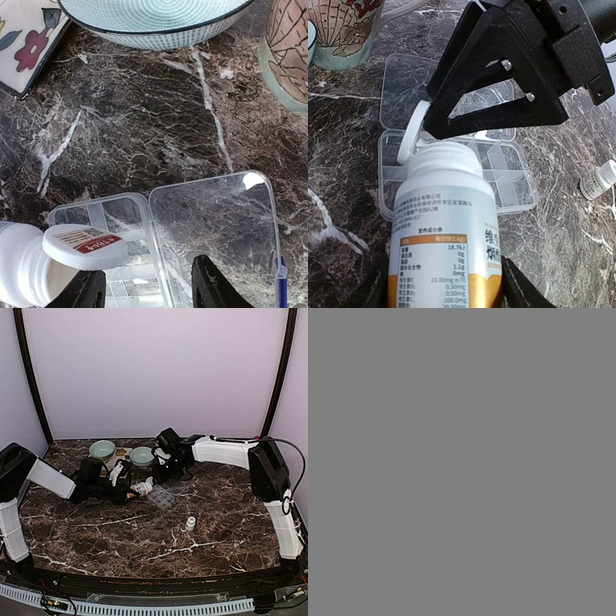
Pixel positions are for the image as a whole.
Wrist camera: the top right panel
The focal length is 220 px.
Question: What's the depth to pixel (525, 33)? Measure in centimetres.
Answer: 7.7

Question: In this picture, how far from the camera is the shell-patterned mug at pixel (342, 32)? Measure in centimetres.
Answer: 15.3

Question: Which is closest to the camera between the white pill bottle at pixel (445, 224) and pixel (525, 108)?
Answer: white pill bottle at pixel (445, 224)

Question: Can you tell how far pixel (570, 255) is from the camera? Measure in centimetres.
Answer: 18.1

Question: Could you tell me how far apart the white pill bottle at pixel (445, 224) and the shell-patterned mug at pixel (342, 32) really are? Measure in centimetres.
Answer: 18.2

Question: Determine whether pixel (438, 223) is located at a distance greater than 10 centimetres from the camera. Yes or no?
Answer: No.

